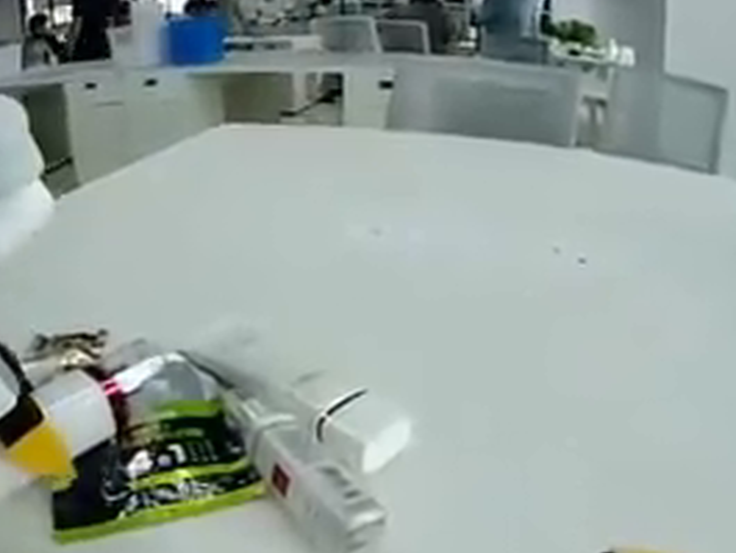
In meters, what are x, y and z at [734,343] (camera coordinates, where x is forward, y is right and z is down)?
(0.451, 0.335, 0.054)

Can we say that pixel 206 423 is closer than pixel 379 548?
No

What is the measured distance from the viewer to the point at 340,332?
0.454 metres

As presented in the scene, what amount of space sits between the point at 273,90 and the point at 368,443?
3.494m

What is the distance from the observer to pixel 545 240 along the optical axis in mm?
646

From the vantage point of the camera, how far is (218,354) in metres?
0.397

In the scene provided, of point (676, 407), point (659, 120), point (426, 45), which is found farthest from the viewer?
point (426, 45)

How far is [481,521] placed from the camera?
284mm

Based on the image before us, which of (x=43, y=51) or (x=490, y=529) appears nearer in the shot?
(x=490, y=529)

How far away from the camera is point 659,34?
7.297 feet

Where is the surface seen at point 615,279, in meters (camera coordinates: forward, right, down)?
(0.562, 0.254, 0.001)

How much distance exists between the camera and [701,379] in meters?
0.403

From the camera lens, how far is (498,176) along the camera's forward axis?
895mm

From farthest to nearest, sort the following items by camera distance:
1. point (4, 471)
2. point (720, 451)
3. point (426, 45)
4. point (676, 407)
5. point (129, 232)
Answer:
point (426, 45)
point (129, 232)
point (676, 407)
point (720, 451)
point (4, 471)

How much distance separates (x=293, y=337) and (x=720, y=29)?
2579 millimetres

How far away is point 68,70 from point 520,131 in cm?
286.5

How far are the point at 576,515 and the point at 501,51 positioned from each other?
3.953 meters

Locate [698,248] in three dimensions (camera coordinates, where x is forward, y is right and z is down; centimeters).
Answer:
(65.4, 42.0, -3.9)

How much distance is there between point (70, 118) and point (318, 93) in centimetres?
234.4

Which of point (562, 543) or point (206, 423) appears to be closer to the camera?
point (562, 543)

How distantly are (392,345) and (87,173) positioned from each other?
3.015 meters

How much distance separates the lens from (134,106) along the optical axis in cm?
269.3

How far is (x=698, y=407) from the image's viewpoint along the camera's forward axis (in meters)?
0.372
